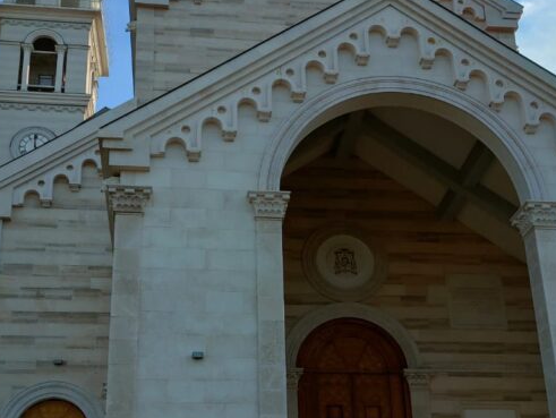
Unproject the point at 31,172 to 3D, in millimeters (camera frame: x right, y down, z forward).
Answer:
(-5786, -831, 19754)

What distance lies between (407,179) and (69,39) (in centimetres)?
1465

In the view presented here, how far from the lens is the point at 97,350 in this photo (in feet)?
60.1

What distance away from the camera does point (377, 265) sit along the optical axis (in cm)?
1969

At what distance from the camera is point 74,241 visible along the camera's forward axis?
63.2 feet

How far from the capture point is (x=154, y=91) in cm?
2066

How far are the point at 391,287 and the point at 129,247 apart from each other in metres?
7.62

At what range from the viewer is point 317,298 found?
1918cm

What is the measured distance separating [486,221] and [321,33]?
21.3ft

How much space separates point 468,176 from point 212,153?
6.59 meters

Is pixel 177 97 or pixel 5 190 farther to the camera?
pixel 5 190

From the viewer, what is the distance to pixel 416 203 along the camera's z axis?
20547mm

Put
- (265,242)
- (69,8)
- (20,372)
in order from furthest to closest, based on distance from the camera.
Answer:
(69,8) → (20,372) → (265,242)

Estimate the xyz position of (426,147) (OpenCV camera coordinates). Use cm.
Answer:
(344, -140, 1945)

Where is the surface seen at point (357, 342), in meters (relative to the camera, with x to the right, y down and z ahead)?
(1.83, 3.09, 19.01)

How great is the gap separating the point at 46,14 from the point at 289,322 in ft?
53.9

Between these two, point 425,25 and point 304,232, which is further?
point 304,232

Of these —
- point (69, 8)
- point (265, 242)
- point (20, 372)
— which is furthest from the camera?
point (69, 8)

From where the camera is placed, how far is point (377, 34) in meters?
16.7

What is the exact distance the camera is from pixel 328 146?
20450 millimetres

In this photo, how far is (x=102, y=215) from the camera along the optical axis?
19545mm

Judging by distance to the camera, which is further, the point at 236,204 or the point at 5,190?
the point at 5,190

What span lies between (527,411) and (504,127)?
6.78 metres
